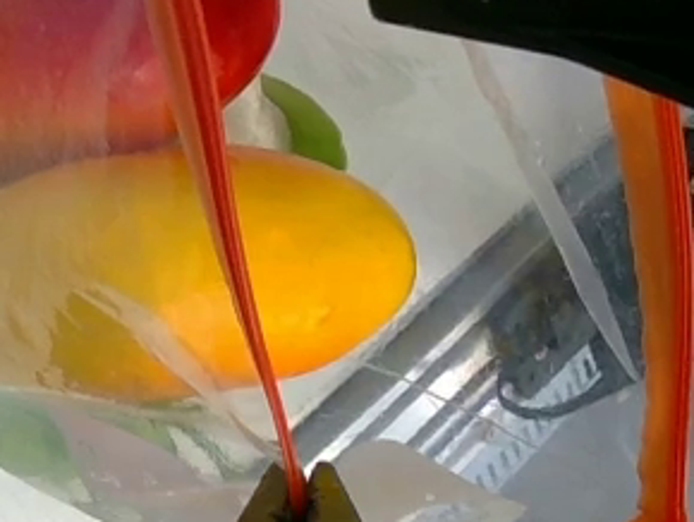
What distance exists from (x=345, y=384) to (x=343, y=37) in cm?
16.7

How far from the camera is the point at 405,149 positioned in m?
0.45

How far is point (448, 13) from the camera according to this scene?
13.4 centimetres

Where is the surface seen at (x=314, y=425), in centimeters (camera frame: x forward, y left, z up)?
(45.5, 1.6, -8.0)

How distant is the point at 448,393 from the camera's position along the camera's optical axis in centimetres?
51.5

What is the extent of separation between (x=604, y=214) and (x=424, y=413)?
156 millimetres

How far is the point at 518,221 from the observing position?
1.679 feet

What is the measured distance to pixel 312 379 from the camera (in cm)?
45.1

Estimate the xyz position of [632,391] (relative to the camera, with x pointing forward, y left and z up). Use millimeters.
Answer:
(638, -194, -88)

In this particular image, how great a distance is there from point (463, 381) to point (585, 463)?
0.525 feet

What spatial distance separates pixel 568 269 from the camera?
0.55m

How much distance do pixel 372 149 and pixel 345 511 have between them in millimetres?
325

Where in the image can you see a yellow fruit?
[171, 264]

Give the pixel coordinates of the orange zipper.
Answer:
[218, 171]

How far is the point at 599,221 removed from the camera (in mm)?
547

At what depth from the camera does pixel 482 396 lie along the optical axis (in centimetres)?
53.4
